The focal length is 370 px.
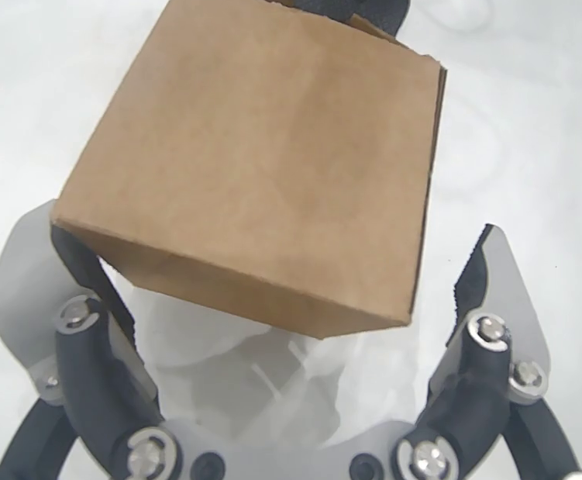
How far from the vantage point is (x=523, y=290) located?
98 millimetres

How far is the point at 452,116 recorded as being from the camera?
210 mm

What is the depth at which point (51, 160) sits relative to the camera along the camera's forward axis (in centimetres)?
15.8

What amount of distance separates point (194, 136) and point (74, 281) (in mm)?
42

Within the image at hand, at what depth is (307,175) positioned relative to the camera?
0.274 feet

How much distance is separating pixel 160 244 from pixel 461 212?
0.163m

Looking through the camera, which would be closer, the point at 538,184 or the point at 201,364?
the point at 201,364

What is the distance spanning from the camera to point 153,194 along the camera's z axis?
0.077 meters

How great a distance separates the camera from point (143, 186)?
0.253 ft

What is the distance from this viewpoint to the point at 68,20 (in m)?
0.184

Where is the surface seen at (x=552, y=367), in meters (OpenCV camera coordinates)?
(0.122, 0.059, 0.172)

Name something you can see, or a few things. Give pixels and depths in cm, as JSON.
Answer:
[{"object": "carton", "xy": [260, 158], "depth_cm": 8.3}]

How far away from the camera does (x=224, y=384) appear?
143 mm

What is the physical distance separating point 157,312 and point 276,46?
0.106 m

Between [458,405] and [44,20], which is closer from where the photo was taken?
[458,405]

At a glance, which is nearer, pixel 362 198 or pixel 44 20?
pixel 362 198

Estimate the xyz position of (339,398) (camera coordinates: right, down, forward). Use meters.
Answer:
(0.019, 0.062, 0.149)

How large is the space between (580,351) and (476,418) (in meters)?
0.154
